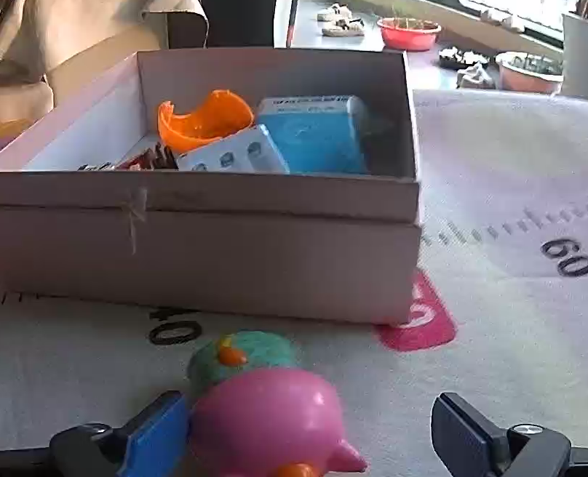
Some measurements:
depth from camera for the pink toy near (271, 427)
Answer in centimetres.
11.9 cm.
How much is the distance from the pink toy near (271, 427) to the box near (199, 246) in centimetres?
10.9 cm.
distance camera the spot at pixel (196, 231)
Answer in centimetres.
21.1 cm.
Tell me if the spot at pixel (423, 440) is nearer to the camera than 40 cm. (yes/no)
Yes.
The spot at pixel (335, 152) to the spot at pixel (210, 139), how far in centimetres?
7.2 cm.
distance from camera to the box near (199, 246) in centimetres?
21.4 cm.
